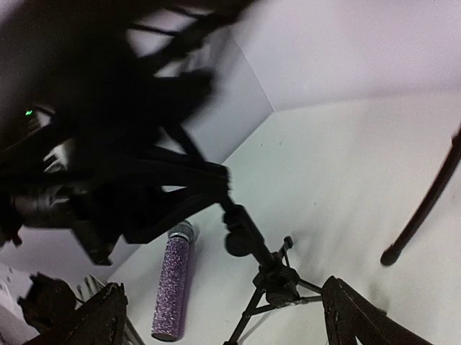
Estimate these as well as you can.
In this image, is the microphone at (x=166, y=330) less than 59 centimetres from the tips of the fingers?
Yes

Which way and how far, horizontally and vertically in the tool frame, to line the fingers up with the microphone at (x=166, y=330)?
Left: 7.7 centimetres / down: 22.3 centimetres

